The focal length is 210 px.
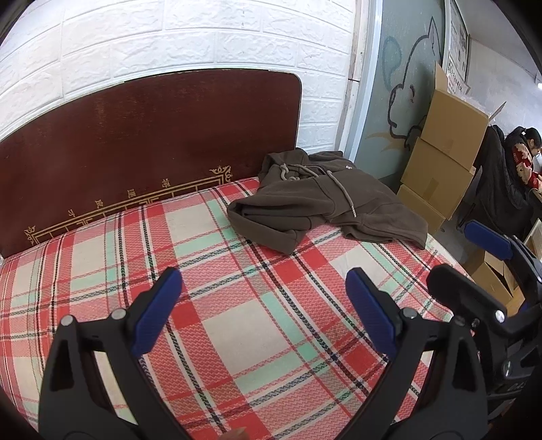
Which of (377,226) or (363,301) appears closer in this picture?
(363,301)

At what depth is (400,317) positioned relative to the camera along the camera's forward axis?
66mm

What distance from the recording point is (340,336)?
198 mm

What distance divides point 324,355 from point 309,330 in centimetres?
3.3

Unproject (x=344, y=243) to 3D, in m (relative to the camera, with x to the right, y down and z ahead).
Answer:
(0.111, 0.033, 0.305)

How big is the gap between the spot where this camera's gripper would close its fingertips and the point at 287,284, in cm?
12.1

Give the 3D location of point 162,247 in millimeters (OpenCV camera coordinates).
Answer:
(-140, 35, 257)

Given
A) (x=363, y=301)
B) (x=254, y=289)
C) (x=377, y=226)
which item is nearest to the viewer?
(x=363, y=301)

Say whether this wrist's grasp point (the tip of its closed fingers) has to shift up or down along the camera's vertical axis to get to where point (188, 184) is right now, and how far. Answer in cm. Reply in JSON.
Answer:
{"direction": "up", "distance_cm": 9.7}

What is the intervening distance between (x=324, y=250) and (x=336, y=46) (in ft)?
1.318

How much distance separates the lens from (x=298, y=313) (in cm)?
21.8

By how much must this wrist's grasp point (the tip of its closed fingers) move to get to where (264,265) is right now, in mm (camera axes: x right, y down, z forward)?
(-5, 19, 128)

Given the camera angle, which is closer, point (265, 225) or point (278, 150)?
point (265, 225)

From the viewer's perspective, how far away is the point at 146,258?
0.242 meters

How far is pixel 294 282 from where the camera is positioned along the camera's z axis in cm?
24.7

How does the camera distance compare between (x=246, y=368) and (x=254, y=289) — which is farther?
(x=254, y=289)

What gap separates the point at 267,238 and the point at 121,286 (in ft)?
0.640

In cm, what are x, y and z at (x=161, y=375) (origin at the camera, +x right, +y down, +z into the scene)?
(-10.3, 14.8, 14.7)

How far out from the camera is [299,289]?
24.0 centimetres

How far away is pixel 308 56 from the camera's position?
30.5 centimetres

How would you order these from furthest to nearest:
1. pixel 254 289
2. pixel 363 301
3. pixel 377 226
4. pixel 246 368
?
pixel 377 226 > pixel 254 289 > pixel 246 368 > pixel 363 301

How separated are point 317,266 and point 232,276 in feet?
0.355

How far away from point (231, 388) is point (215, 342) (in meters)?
0.051

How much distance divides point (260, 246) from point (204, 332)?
130mm

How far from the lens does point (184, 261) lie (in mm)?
247

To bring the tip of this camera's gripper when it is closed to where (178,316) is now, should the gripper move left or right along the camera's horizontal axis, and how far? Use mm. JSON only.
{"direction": "left", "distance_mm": 96}

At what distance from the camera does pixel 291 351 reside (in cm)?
18.4
